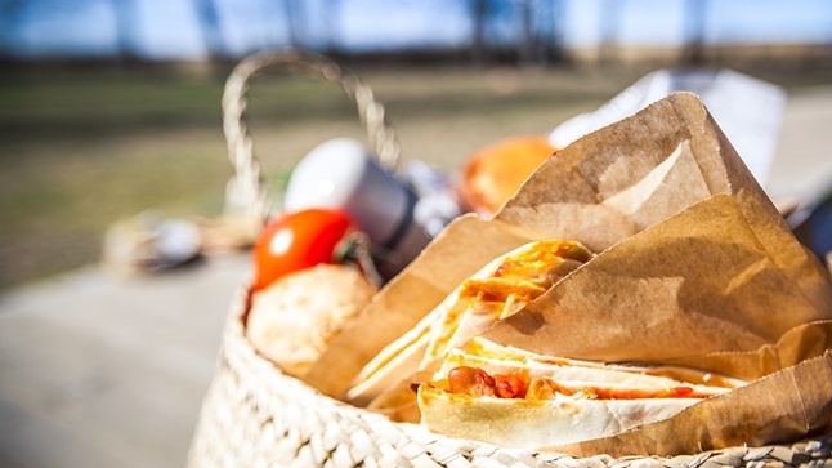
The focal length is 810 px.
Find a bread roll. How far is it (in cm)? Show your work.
Pixel: (305, 313)
Opposite edges: (256, 348), (361, 273)
Apparent size = sqrt((361 - 256)^2 + (348 - 273)^2) = 129 px
True size: about 6.3 cm
Distance from the camera = focal length * true size / apparent size = 810 * 6.3 / 129 = 39.6 cm
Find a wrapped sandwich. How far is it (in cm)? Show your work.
Pixel: (551, 396)
Opposite edges: (417, 399), (742, 383)
Apparent size = sqrt((742 - 417)^2 + (399 - 383)^2) = 325 px
True size: about 12.2 cm
Distance from the camera = focal length * true size / apparent size = 810 * 12.2 / 325 = 30.4 cm
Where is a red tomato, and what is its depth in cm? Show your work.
Pixel: (298, 243)
Opposite edges: (255, 266), (347, 215)
Apparent size = sqrt((347 - 255)^2 + (266 - 215)^2) = 105 px
True size: about 5.8 cm
Distance from the camera = focal length * true size / apparent size = 810 * 5.8 / 105 = 44.7 cm
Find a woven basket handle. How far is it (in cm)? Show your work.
Pixel: (244, 138)
Opposite edges: (226, 138), (374, 97)
Apparent size = sqrt((374 - 226)^2 + (138 - 97)^2) = 154 px
True size: about 10.3 cm
Distance from the camera = focal length * true size / apparent size = 810 * 10.3 / 154 = 54.2 cm
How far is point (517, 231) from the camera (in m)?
0.334
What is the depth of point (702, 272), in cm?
32.0
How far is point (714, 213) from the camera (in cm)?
30.3
